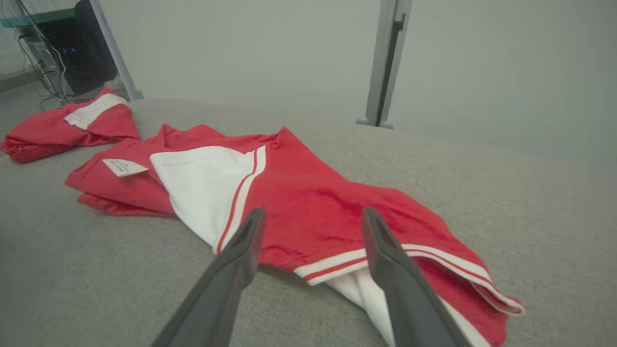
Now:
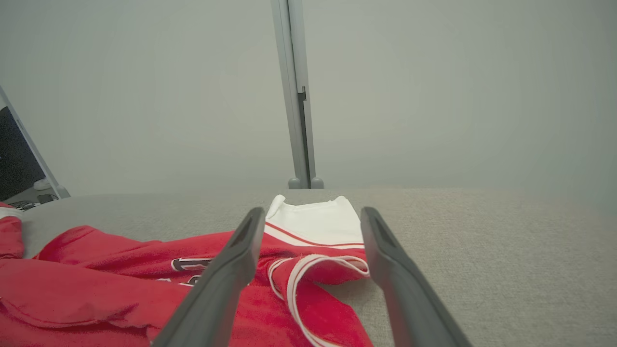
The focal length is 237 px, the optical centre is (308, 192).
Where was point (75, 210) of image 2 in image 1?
[172, 110]
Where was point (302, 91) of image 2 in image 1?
[401, 20]
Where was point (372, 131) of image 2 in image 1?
[466, 81]
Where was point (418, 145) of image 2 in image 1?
[513, 106]
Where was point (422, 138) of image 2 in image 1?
[520, 98]
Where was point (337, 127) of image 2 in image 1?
[427, 69]
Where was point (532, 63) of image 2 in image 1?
out of view
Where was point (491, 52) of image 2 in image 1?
out of view
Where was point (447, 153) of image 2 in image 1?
[542, 121]
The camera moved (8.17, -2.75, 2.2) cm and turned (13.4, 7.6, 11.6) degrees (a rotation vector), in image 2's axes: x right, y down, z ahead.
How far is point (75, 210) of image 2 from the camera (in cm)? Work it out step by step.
In image 1: (172, 110)
Lens distortion: too large to triangulate
Estimated depth: about 42.9 cm
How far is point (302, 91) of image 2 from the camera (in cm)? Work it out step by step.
In image 1: (401, 20)
Lens distortion: small
With the camera's turn undone = (401, 20) rotated by (-13.4, -7.6, -11.6) degrees = (332, 88)
Disparity in x = 332 - 302 = 30 px
Pixels from centre = 332 - 308 = 24 px
Depth = (focal length * move right - pixels from centre * move ahead) / disparity = (237 * 8.17 - 24 * 2.2) / 30 = (1936.29 - 52.8) / 30 = 1883.49 / 30 = 62.8 cm
